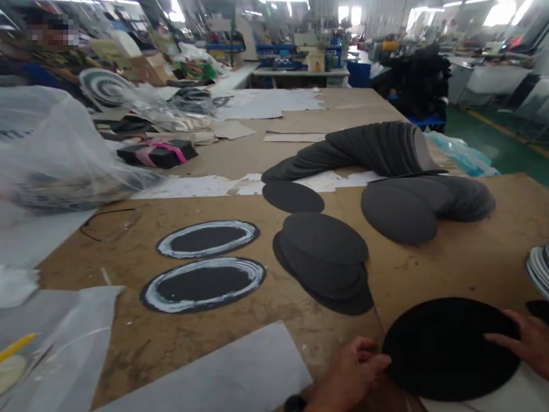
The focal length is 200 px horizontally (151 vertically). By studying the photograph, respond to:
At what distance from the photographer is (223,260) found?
513 millimetres

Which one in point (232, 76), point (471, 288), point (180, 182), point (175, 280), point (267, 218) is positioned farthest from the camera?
point (232, 76)

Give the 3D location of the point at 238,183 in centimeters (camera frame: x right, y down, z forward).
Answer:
(-11.2, -10.2, 76.4)

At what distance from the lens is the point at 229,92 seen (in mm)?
1629

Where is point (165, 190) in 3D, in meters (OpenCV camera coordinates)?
(-0.342, -0.067, 0.791)

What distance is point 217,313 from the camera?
0.422 meters

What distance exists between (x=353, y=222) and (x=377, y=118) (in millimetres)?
1007

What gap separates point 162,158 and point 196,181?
0.186 metres

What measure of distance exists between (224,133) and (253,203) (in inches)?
25.88

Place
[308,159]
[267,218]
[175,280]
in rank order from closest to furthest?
[175,280]
[267,218]
[308,159]

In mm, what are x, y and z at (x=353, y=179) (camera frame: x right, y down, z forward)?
(275, -124, 668)

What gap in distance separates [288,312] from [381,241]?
0.288 metres

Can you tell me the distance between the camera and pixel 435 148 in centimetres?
73.3

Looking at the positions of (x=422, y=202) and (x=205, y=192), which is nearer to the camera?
(x=422, y=202)

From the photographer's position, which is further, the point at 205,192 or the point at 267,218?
the point at 205,192

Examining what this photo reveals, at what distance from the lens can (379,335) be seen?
12.18 inches

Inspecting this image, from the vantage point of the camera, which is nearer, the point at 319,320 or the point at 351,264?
the point at 319,320

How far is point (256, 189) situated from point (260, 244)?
27.6 cm

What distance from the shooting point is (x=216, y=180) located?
79.7 centimetres

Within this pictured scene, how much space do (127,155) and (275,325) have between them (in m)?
0.904

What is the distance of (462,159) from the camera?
4.307ft

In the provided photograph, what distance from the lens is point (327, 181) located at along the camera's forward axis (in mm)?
679

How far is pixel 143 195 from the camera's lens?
2.563ft
